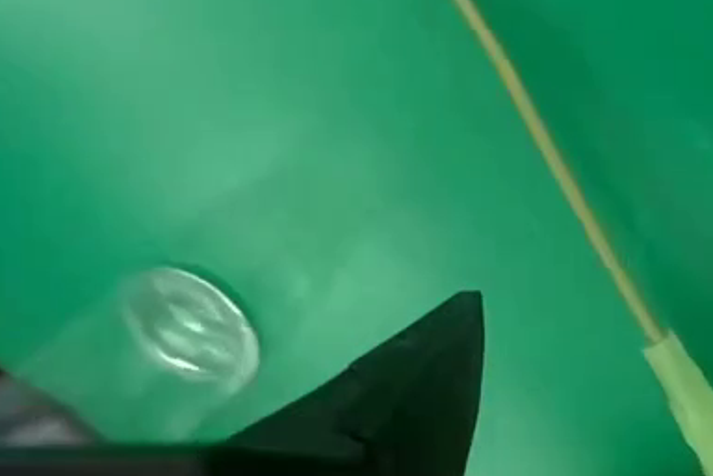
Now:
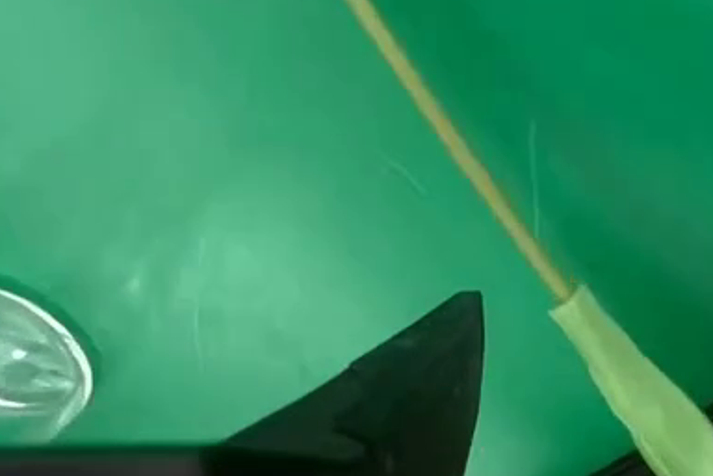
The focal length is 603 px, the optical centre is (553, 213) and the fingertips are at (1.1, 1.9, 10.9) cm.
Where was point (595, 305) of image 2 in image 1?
[681, 347]
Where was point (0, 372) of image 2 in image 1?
[189, 342]
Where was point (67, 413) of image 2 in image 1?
[234, 382]
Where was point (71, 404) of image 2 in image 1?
[236, 375]
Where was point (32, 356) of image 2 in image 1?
[214, 333]
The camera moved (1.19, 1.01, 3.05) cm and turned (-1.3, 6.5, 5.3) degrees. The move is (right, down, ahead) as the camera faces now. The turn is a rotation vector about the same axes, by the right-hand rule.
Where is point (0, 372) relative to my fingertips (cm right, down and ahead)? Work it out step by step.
Same point in image 1: (189, 342)
Lens distortion: small
With the camera's turn undone = (189, 342) rotated by (1.3, -6.5, -5.3) degrees = (105, 376)
Parallax in x = 105 - 0 = 105 px
Pixels from centre = 105 - 553 = -448 px
Depth = (focal length * move right - pixels from centre * move ahead) / parallax = (603 * 1.19 - (-448) * 3.05) / 105 = (717.57 - (-1366.4)) / 105 = 2083.97 / 105 = 19.8 cm
Right of the camera ~ -18.4 cm
Down from the camera ~ 5.3 cm
From the fingertips = (right, down, depth) - fingertips = (-18.4, 5.3, 19.8) - (1.1, 1.9, 10.9) = (-19.5, 3.4, 8.9) cm
Would closing now pinch that exact spot? no
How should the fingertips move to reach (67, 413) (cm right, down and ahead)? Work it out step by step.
Same point in image 1: (234, 382)
Lens distortion: small
With the camera's turn undone = (234, 382) rotated by (1.3, -6.5, -5.3) degrees = (161, 412)
Parallax in x = 161 - 67 = 94 px
Pixels from centre = 161 - 553 = -392 px
Depth = (focal length * move right - pixels from centre * move ahead) / parallax = (603 * 1.19 - (-392) * 3.05) / 94 = (717.57 - (-1195.6)) / 94 = 1913.17 / 94 = 20.4 cm
Right of the camera ~ -16.7 cm
Down from the camera ~ 6.9 cm
From the fingertips = (right, down, depth) - fingertips = (-16.7, 6.9, 20.4) - (1.1, 1.9, 10.9) = (-17.8, 5.0, 9.5) cm
Would closing now pinch that exact spot? no
